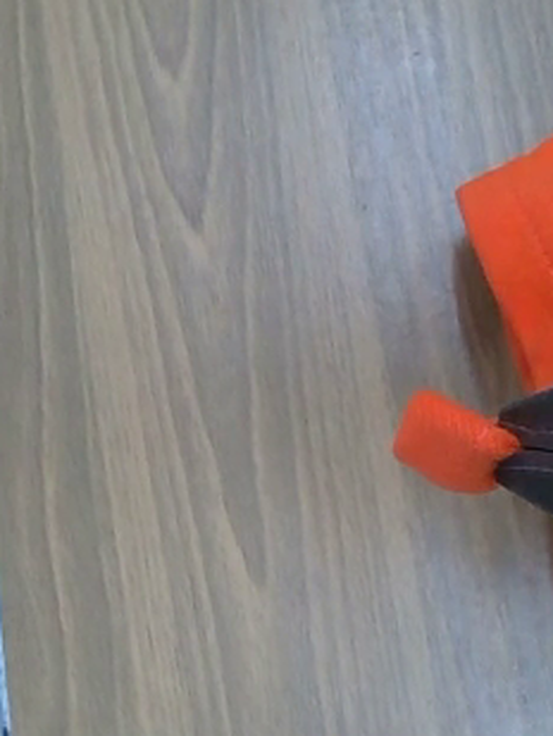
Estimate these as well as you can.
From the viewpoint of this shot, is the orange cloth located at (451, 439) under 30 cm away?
Yes.
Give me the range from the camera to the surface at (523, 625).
About 23.7 cm.
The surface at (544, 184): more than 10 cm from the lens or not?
Yes.
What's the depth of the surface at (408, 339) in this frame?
About 25.2 cm.
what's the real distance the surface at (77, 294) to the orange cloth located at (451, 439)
About 14.8 cm.
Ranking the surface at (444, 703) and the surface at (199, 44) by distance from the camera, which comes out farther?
The surface at (199, 44).
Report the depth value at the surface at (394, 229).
About 25.7 cm.
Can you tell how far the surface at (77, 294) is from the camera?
About 26.8 cm.
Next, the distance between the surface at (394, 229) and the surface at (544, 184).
About 4.3 cm.
